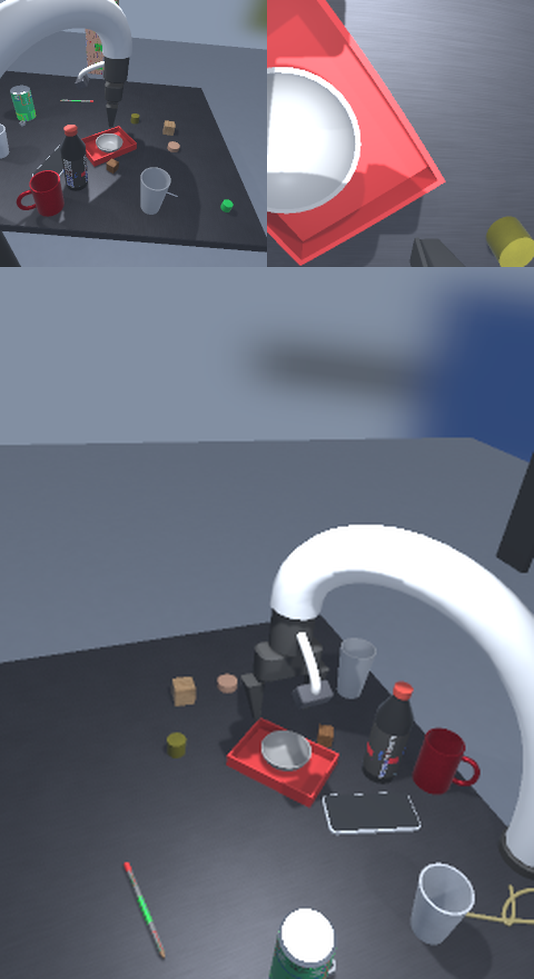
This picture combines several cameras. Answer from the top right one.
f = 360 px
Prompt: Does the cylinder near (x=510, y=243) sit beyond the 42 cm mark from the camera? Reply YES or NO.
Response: NO.

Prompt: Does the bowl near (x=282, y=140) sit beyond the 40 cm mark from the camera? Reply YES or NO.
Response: NO.

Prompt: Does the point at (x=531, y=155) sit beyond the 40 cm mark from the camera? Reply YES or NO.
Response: NO.

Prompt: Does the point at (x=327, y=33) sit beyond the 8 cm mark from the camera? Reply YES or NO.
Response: YES.

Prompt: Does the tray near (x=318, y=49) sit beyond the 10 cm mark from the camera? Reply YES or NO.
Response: YES.

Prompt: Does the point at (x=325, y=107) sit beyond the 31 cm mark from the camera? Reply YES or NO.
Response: NO.

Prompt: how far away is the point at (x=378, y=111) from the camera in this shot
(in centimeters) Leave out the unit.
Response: 22.5

